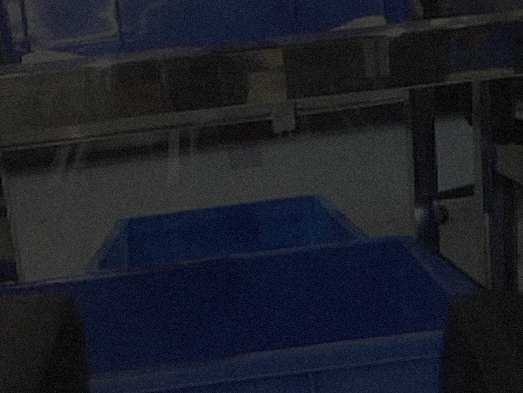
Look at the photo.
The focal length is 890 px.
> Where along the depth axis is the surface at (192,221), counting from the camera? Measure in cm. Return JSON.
{"result_cm": 139.6}
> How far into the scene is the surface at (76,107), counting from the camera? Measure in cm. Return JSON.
{"result_cm": 56.3}
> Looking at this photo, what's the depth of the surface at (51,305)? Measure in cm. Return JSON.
{"result_cm": 11.1}
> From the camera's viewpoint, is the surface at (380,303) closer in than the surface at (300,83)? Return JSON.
{"result": false}
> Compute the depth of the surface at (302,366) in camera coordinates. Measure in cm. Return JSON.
{"result_cm": 63.9}
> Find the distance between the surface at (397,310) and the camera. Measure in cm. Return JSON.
{"result_cm": 96.3}
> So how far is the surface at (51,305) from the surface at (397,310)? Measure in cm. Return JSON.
{"result_cm": 87.5}
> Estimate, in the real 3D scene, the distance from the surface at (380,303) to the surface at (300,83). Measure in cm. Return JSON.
{"result_cm": 46.4}
